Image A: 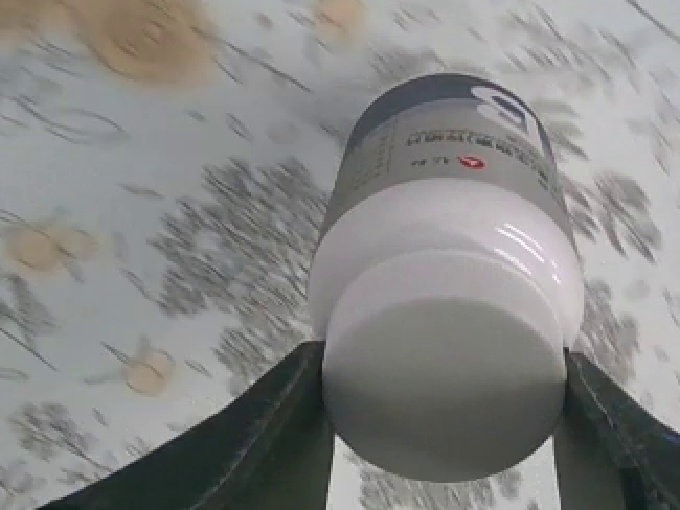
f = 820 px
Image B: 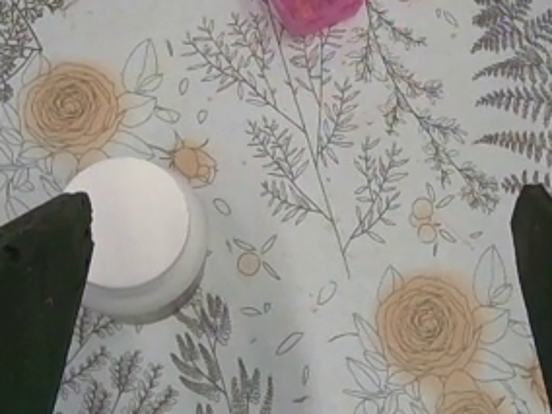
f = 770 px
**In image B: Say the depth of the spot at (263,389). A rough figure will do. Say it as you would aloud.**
Three hundred four millimetres

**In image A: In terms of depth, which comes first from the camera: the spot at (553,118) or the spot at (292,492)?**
The spot at (292,492)

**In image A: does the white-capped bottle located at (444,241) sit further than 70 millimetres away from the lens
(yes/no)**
Yes

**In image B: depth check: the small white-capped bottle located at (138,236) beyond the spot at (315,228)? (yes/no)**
No

